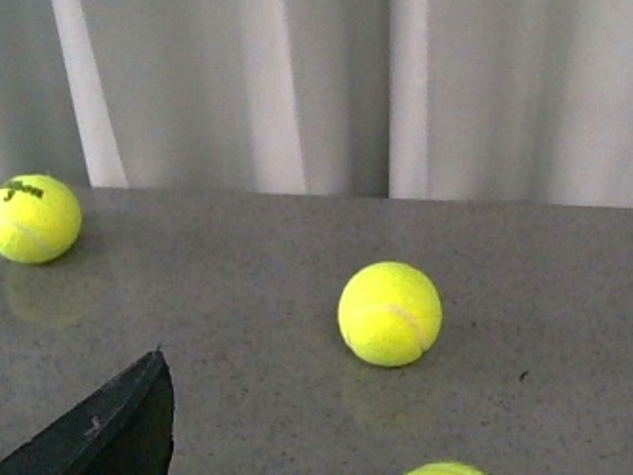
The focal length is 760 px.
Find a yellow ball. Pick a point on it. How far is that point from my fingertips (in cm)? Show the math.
Where the fingertips would meet: at (474, 378), depth: about 10.0 cm
Yellow ball: at (29, 216), depth: about 56.4 cm
Ahead = object depth - fingertip depth = 56.4 - 10.0 = 46.4 cm
Right of the fingertips: about -29.5 cm
Down from the fingertips: about -1.6 cm
Distance = sqrt(ahead^2 + right^2 + down^2) = sqrt(46.4^2 + (-29.5)^2 + (-1.6)^2) = 55.0 cm
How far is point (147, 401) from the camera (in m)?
0.091
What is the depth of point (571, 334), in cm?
54.5
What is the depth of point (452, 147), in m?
0.689
